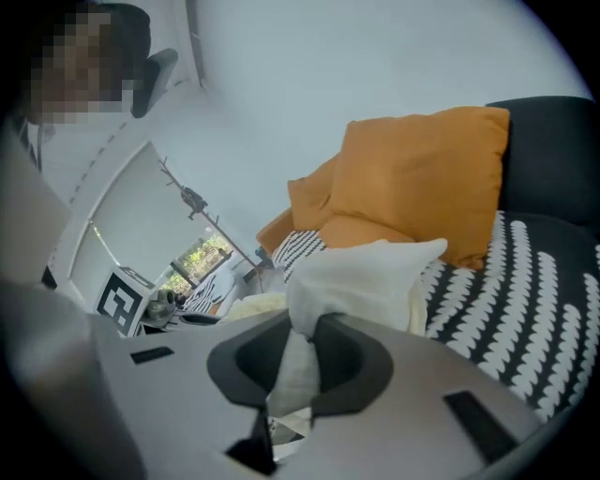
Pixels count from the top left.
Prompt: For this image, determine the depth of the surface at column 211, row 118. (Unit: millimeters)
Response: Estimated at 1272 mm.

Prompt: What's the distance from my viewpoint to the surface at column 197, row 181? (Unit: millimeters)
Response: Depth: 1409 mm.

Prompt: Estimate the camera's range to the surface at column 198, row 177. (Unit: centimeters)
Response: Somewhere near 140.3 cm.

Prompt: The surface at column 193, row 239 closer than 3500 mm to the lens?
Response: Yep

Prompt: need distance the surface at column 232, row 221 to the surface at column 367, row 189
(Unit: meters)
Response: 1.628 m

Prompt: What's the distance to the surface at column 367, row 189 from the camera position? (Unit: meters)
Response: Approximately 0.362 m.

